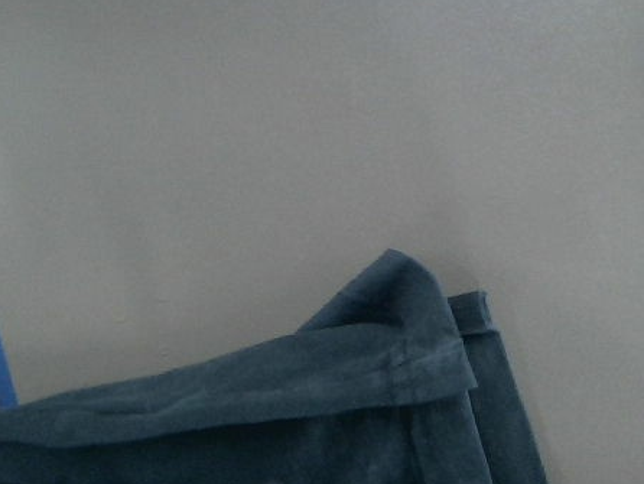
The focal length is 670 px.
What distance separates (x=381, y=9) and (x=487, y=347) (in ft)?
0.415

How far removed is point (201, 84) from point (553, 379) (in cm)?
16.9

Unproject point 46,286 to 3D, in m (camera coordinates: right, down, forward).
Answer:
(-0.112, 0.018, 0.272)

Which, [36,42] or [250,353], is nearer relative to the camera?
[250,353]

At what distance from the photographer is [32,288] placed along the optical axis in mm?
273

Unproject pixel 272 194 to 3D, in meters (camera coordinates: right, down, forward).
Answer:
(-0.019, -0.018, 0.252)

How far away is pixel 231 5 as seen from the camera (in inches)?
9.89

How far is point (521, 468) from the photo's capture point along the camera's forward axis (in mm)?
234

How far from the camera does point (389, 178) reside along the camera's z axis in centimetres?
24.3

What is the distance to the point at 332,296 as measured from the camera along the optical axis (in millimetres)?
247

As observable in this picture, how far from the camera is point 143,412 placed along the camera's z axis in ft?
0.816

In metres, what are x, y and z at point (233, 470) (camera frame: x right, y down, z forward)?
(-0.033, 0.085, 0.249)

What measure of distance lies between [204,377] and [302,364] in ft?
0.125

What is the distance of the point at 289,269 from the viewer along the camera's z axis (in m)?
0.251

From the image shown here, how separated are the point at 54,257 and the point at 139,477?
93 mm

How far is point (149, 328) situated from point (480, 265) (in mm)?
130

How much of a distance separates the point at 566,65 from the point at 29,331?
0.231 m

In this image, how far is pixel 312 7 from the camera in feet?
0.805

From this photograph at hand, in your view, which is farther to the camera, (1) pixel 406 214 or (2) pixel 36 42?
(2) pixel 36 42

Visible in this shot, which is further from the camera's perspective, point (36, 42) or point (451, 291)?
point (36, 42)

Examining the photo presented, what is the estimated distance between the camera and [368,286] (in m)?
0.236
